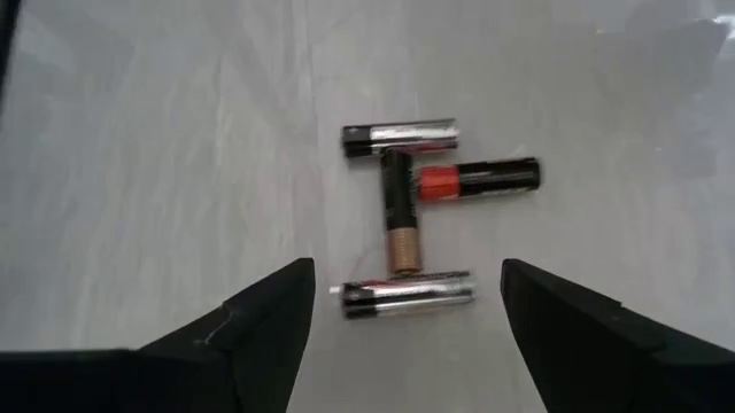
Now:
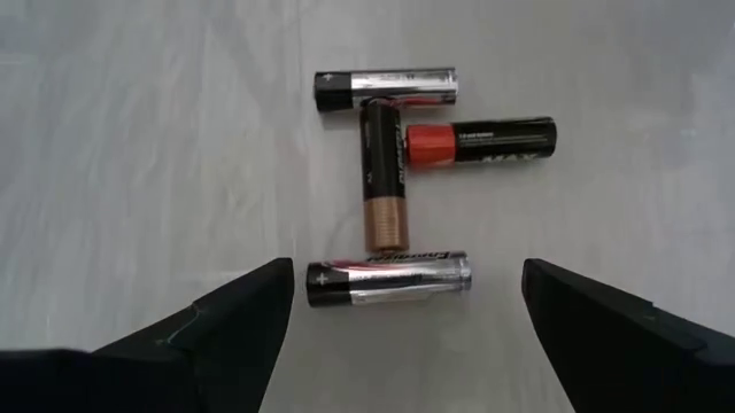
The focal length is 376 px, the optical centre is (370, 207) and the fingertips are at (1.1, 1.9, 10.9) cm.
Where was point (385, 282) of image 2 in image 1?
[404, 298]
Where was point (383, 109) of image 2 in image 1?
[398, 155]
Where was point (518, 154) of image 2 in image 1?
[510, 188]
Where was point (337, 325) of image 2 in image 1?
[363, 335]
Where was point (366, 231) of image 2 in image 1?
[388, 255]
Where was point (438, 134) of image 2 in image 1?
[444, 174]
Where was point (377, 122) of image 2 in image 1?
[394, 166]
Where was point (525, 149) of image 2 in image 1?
[516, 185]
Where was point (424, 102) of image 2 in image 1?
[431, 148]
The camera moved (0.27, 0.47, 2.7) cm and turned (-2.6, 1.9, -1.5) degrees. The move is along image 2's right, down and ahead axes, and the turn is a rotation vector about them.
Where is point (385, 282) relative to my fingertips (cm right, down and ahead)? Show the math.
Match in image 1: (404, 298)
Lens distortion: small
Corrected for the turn = (404, 298) rotated by (2.6, -1.9, 1.5) degrees = (389, 281)
Shift in x = 389 - 385 = 4 px, too small to triangulate
Depth: about 10.9 cm
Right of the camera = (x - centre x) * depth / focal length = (385 - 370) * 10.9 / 376 = 0.4 cm
Down from the camera = (y - centre y) * depth / focal length = (282 - 207) * 10.9 / 376 = 2.2 cm
From the fingertips = (right, down, depth) - fingertips = (0.4, 2.2, 10.9) - (1.1, 1.9, 10.9) = (-0.7, 0.3, 0.0) cm
If I closed now, would that point be between the fingertips? yes
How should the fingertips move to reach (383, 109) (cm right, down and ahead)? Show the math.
Match in image 1: (398, 155)
Lens distortion: small
Corrected for the turn = (398, 155) rotated by (2.6, -1.9, 1.5) degrees = (387, 138)
Shift in y = 138 - 109 = 29 px
Pixels from centre = 138 - 207 = -69 px
Depth = (focal length * move down - pixels from centre * move ahead) / shift = (376 * 0.47 - (-69) * 2.7) / 29 = (176.72 - (-186.3)) / 29 = 363.02 / 29 = 12.5 cm
Right of the camera = (x - centre x) * depth / focal length = (383 - 370) * 12.5 / 376 = 0.4 cm
Down from the camera = (y - centre y) * depth / focal length = (109 - 207) * 12.5 / 376 = -3.3 cm
From the fingertips = (right, down, depth) - fingertips = (0.4, -3.3, 12.5) - (1.1, 1.9, 10.9) = (-0.7, -5.2, 1.6) cm
If I closed now, would that point be between the fingertips? no
